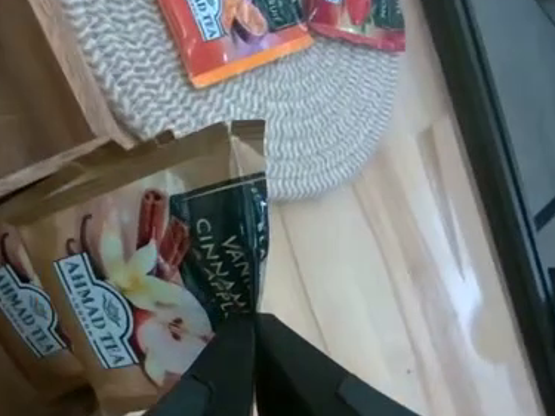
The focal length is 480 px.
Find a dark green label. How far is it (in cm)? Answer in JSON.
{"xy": [222, 209], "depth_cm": 10.6}
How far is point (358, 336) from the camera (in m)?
0.267
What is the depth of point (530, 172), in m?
2.017
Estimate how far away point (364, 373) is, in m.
0.268
